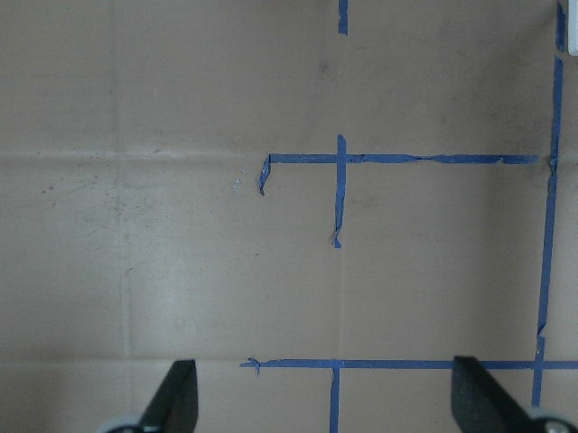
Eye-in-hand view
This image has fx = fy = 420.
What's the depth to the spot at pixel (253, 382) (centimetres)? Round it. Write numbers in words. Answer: fifty centimetres
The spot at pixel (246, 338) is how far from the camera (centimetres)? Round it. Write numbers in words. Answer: fifty centimetres
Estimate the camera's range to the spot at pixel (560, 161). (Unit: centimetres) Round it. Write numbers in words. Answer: forty-seven centimetres
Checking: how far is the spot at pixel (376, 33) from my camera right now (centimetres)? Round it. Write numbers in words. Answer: forty-six centimetres
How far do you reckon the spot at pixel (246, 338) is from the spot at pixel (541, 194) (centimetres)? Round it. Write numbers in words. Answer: thirty-eight centimetres
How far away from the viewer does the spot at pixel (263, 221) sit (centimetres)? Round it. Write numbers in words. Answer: forty-eight centimetres
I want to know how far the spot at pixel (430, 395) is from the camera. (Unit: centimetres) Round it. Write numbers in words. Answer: fifty centimetres
